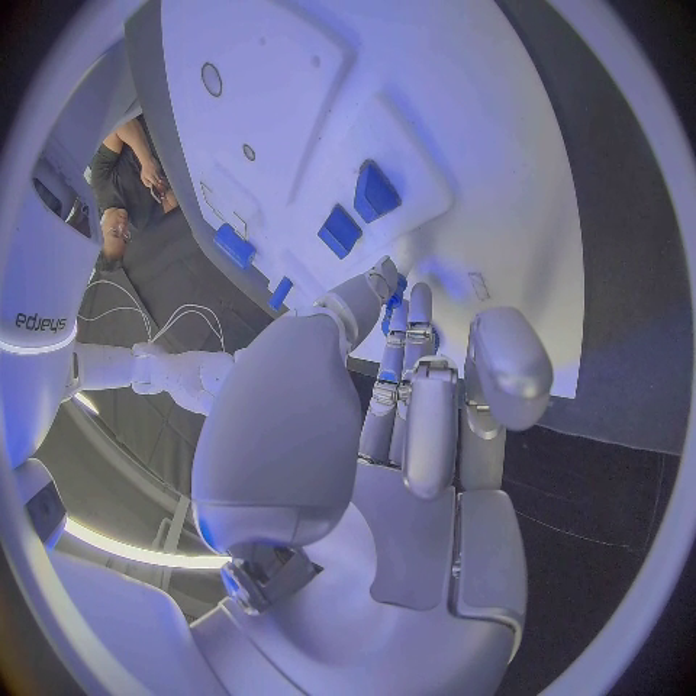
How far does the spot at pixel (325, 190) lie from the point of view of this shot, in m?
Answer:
around 0.104m
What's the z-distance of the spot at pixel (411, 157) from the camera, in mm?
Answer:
around 65mm
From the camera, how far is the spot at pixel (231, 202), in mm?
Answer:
around 152mm
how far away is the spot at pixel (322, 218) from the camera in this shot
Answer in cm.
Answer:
around 12.6cm
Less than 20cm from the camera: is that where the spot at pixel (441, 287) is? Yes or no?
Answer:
yes
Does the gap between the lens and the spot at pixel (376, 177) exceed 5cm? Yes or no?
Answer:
yes
